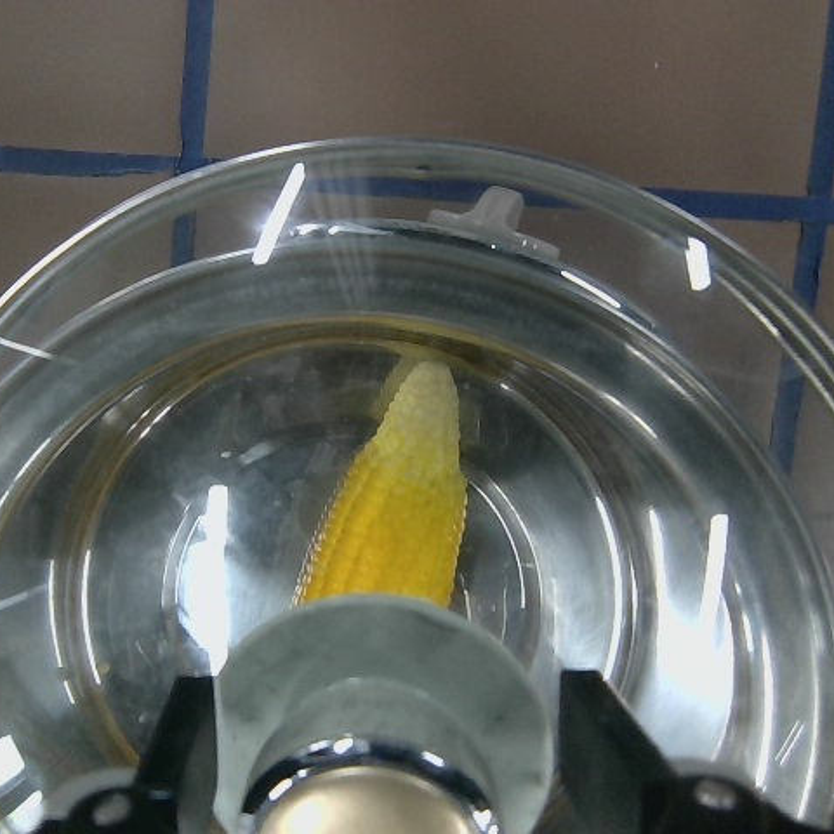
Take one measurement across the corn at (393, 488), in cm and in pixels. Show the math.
Physical span ~ 3.9 cm
Edges: (344, 479), (467, 502)
Span in the image = sqrt((467 - 344)**2 + (502 - 479)**2) = 125 px
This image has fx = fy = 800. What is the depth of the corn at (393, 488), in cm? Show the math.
Depth = focal length * physical span / span in the image = 800 * 3.9 / 125 = 25.0 cm
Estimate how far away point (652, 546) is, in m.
0.252
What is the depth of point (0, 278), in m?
0.320
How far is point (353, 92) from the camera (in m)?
0.307
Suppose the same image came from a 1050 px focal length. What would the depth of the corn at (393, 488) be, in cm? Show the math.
Depth = focal length * physical span / span in the image = 1050 * 3.9 / 125 = 32.8 cm
